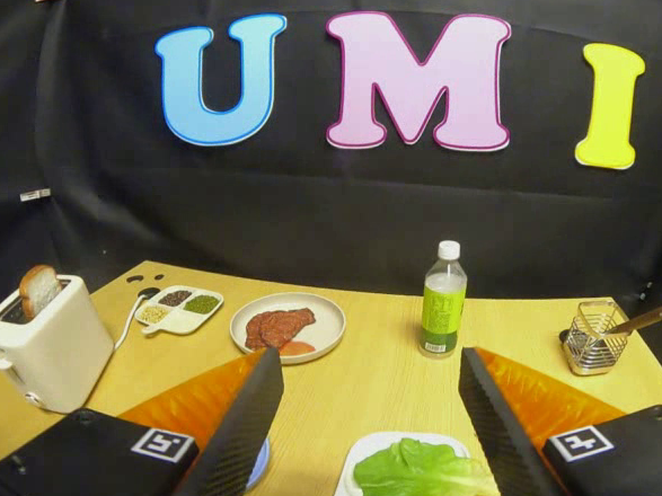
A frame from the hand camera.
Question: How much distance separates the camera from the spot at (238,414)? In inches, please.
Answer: About 4.0 in

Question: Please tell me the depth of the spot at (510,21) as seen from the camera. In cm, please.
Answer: About 52.6 cm

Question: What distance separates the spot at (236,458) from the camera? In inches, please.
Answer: About 3.6 in

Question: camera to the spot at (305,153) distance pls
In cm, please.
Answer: About 73.9 cm

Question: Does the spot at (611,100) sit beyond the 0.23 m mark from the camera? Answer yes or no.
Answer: Yes

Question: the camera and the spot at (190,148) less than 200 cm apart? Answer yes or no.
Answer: Yes

